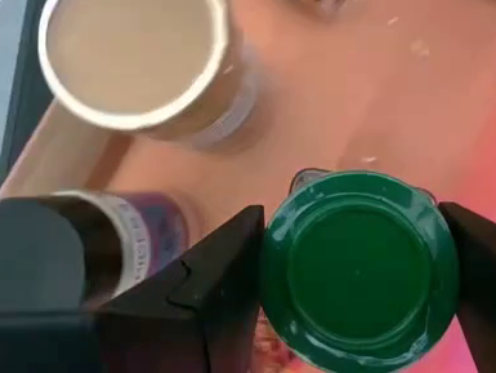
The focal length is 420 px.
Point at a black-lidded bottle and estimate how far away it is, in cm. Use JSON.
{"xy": [3, 272], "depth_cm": 11.4}
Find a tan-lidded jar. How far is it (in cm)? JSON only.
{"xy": [134, 38], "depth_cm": 12.0}
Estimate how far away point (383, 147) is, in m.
0.226
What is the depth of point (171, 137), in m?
0.143
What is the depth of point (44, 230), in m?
0.117
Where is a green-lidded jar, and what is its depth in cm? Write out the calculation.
Location: (358, 267)
Edges: (260, 272), (459, 272)
Size in pixels = 459 − 260 = 199 px
True size ≈ 4.1 cm
Depth = focal length × true size ÷ size in pixels = 420 × 4.1 ÷ 199 = 8.7 cm
